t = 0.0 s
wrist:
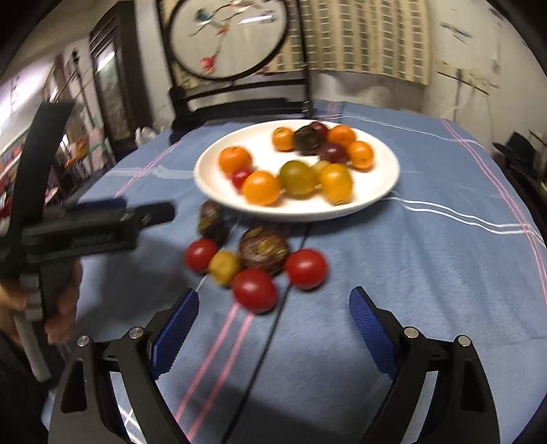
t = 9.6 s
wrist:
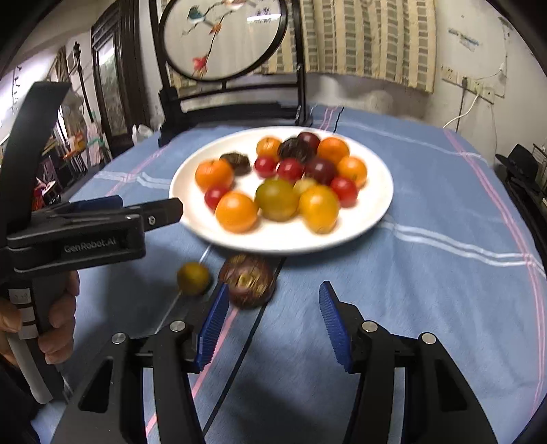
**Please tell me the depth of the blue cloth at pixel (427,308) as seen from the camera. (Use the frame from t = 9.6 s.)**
About 5.0in

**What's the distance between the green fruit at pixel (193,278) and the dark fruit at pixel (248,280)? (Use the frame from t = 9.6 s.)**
About 1.7in

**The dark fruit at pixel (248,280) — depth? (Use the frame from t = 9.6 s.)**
About 5.7in

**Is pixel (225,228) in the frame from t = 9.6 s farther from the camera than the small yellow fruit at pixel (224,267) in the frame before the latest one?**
Yep

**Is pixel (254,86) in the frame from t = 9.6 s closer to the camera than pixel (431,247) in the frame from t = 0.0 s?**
Nope

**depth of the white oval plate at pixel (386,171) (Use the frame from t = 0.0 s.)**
About 8.6in

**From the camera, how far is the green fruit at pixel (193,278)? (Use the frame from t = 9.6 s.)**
About 5.9in

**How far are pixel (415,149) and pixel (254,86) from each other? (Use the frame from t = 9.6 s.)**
About 13.5in

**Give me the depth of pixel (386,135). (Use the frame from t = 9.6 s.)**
About 14.6in

